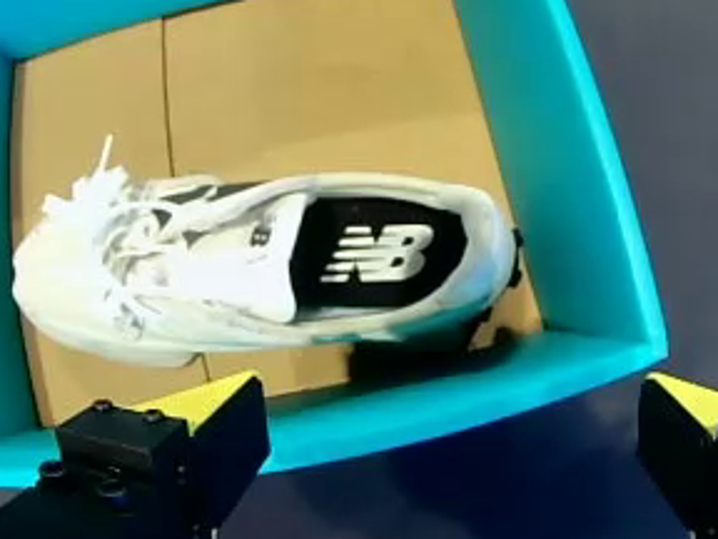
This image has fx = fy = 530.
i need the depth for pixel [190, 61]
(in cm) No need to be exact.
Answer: 33cm.
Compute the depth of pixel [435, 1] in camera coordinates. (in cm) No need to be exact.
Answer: 33cm.
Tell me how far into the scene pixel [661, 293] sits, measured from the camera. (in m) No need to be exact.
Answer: 0.31m.
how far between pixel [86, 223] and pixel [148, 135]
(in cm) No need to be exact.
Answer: 12cm.
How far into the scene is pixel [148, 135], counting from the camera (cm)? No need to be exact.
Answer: 33cm.
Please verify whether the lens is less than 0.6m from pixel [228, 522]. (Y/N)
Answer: Y.
